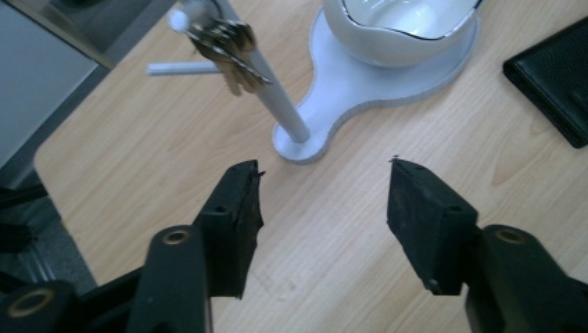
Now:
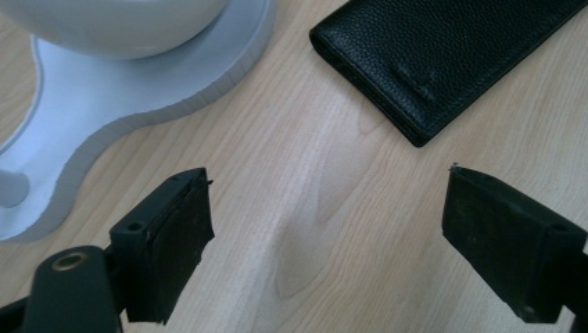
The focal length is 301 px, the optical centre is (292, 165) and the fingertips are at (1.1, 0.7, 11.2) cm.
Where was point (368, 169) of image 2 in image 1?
[534, 157]
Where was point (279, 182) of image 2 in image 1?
[467, 156]
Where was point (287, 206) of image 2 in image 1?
[472, 171]
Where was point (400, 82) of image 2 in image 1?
[573, 103]
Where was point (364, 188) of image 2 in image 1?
[529, 168]
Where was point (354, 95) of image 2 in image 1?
[530, 107]
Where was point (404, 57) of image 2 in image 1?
[579, 86]
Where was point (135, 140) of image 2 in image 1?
[369, 115]
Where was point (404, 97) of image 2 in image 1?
[574, 113]
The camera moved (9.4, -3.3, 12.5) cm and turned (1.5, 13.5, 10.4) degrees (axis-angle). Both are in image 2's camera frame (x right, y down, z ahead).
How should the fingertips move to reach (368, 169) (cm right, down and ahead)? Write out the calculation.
In image 1: (534, 157)
Lens distortion: too large to triangulate
Estimated depth ≈ 16.5 cm
Right of the camera = (x - centre x) * depth / focal length = (368 - 292) * 16.5 / 301 = 4.2 cm
Down from the camera = (y - centre y) * depth / focal length = (169 - 165) * 16.5 / 301 = 0.2 cm
Offset = (right, down, depth) - fingertips = (4.2, 0.2, 16.5) - (1.1, 0.7, 11.2) = (3.1, -0.5, 5.3) cm
Would the fingertips close on that exact spot? no
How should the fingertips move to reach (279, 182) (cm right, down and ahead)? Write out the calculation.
In image 1: (467, 156)
Lens distortion: small
With the camera's turn undone = (467, 156) rotated by (-1.5, -13.5, -10.4) degrees = (379, 142)
Disparity in x = 379 - 279 = 100 px
Pixels from centre = 379 - 292 = 87 px
Depth = (focal length * move right - pixels from centre * move ahead) / disparity = (301 * 9.4 - 87 * 12.5) / 100 = (2829.4 - 1087.5) / 100 = 1741.9 / 100 = 17.4 cm
Right of the camera = (x - centre x) * depth / focal length = (279 - 292) * 17.4 / 301 = -0.8 cm
Down from the camera = (y - centre y) * depth / focal length = (182 - 165) * 17.4 / 301 = 1.0 cm
Offset = (right, down, depth) - fingertips = (-0.8, 1.0, 17.4) - (1.1, 0.7, 11.2) = (-1.9, 0.3, 6.2) cm
Would the fingertips close on that exact spot? no
